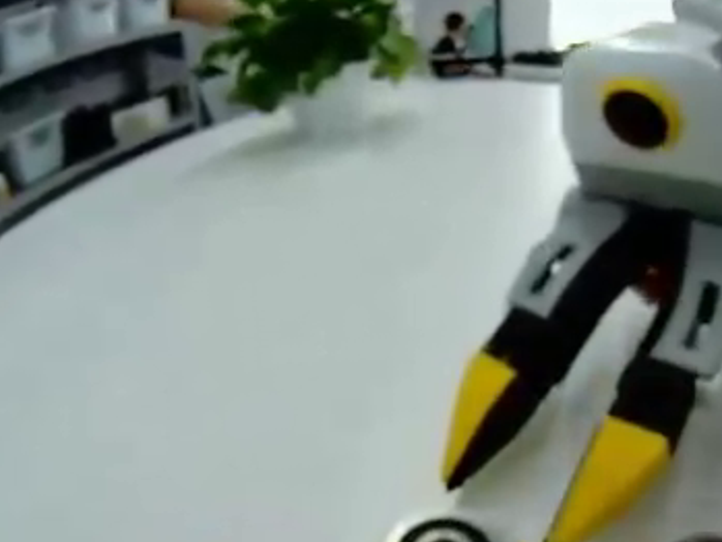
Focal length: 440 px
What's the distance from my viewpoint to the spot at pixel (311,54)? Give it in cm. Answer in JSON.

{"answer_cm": 62}

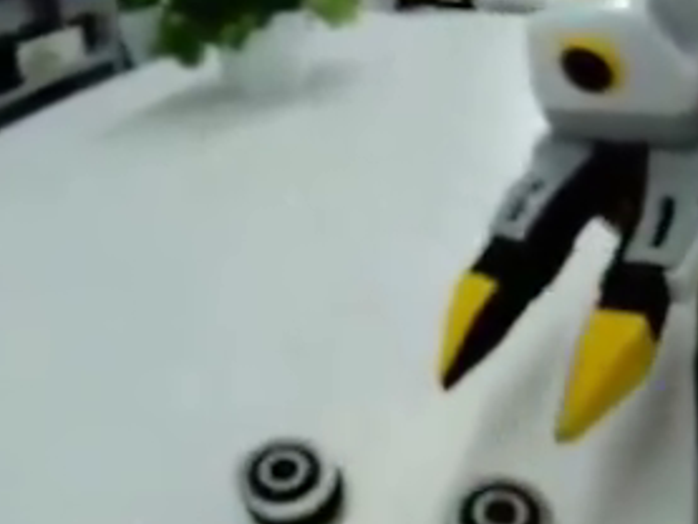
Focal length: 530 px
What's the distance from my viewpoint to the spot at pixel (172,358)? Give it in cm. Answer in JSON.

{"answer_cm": 30}

